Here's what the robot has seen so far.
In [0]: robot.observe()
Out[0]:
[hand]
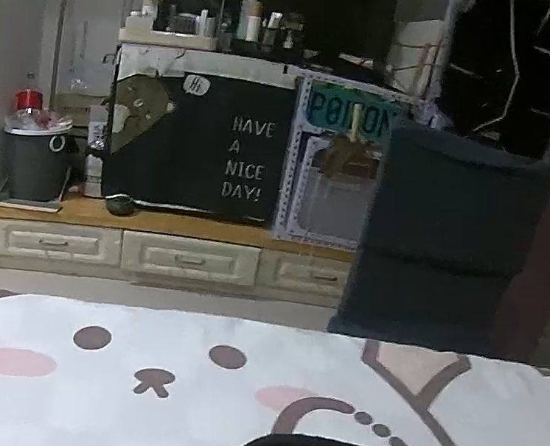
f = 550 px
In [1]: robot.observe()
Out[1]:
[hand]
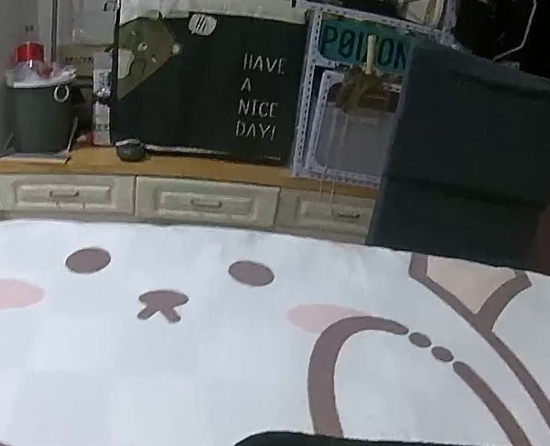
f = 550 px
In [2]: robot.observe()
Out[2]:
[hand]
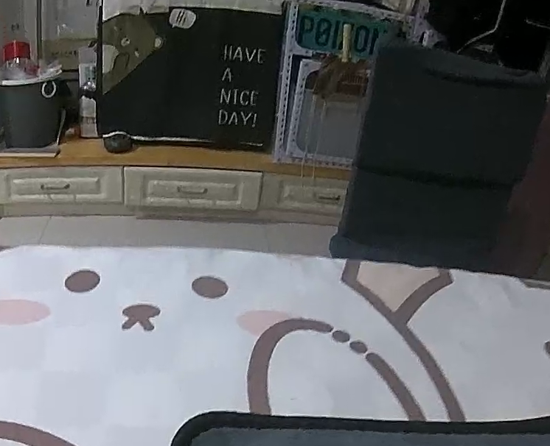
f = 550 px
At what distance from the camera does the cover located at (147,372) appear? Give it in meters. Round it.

About 0.3 m from the camera.

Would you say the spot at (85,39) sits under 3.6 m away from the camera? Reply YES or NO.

YES.

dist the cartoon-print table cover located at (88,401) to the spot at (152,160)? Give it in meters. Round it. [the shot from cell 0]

Looks like 1.7 m.

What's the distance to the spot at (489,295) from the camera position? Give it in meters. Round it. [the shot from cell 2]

Around 0.4 m.

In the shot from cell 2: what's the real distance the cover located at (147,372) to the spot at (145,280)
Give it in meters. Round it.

My estimate is 0.1 m.

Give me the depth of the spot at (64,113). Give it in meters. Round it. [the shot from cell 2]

The depth is 1.9 m.

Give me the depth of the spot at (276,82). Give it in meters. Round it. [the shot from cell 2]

Depth: 1.9 m.

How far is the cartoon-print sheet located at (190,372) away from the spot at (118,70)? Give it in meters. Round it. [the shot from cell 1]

Around 1.7 m.

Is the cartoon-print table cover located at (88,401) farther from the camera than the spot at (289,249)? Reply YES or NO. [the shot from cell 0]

NO.

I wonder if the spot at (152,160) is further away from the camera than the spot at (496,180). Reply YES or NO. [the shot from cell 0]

YES.

